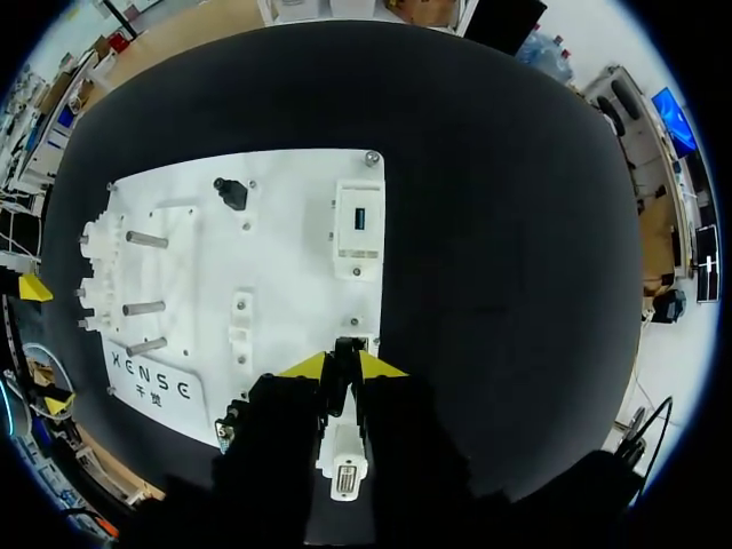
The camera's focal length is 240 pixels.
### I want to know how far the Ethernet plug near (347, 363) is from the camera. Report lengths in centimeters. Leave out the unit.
10.9

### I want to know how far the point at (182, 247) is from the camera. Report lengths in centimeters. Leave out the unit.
15.3

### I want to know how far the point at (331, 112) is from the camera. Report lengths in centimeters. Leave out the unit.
16.8

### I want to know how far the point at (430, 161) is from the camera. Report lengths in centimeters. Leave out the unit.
16.5

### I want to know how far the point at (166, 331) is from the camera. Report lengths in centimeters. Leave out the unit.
14.9

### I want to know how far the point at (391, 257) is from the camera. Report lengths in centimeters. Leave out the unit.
16.2

